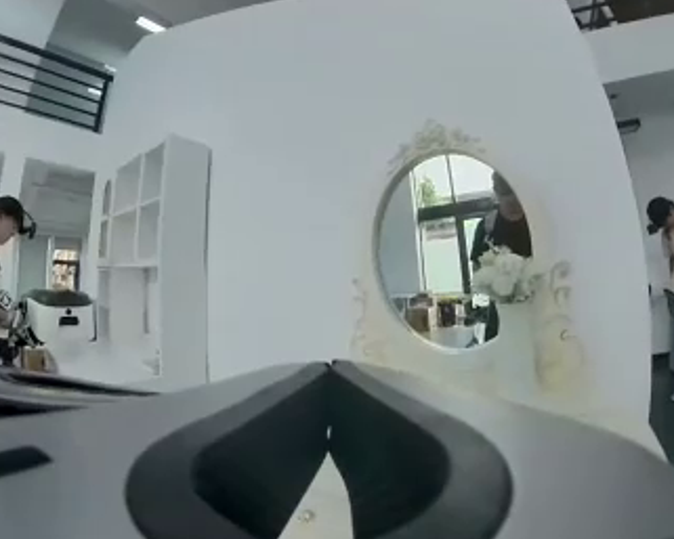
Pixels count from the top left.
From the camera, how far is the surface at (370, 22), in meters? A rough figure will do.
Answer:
~0.95 m
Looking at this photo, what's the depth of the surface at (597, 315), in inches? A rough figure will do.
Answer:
~25 in
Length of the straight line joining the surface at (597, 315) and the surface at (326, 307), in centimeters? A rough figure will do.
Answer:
~78 cm
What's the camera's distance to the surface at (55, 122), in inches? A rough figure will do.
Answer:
~97 in
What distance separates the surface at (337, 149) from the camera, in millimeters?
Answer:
~1034 mm
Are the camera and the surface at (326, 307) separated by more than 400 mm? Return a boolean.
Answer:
true
